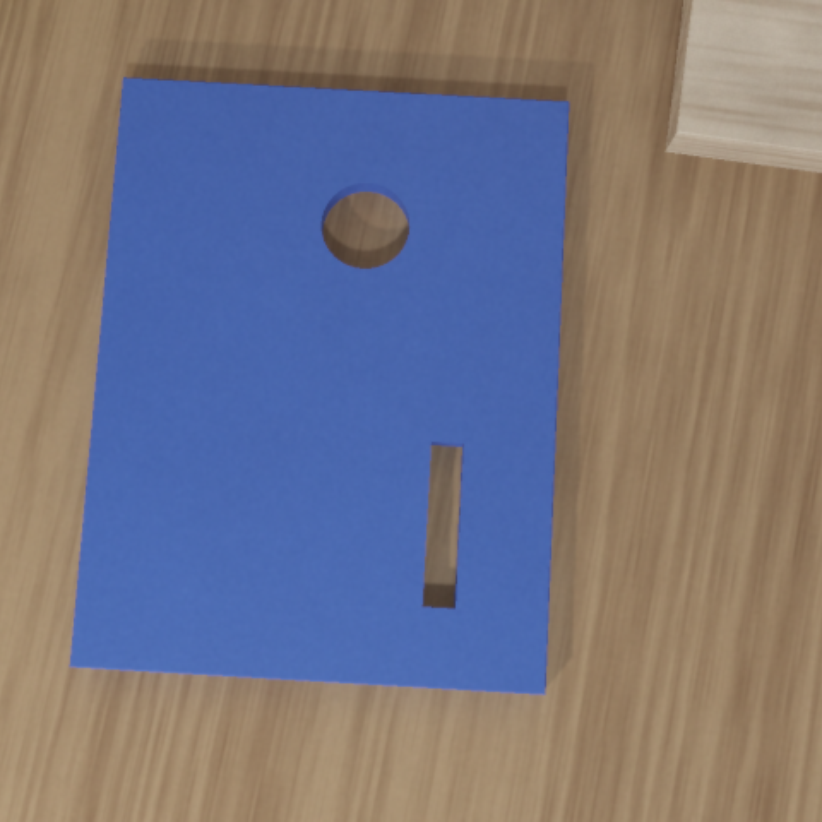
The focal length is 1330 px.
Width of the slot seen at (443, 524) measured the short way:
10 mm
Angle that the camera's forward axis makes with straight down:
8 deg
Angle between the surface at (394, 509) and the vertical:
90 deg
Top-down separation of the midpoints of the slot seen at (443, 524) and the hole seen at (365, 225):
98 mm
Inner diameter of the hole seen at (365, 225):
28 mm
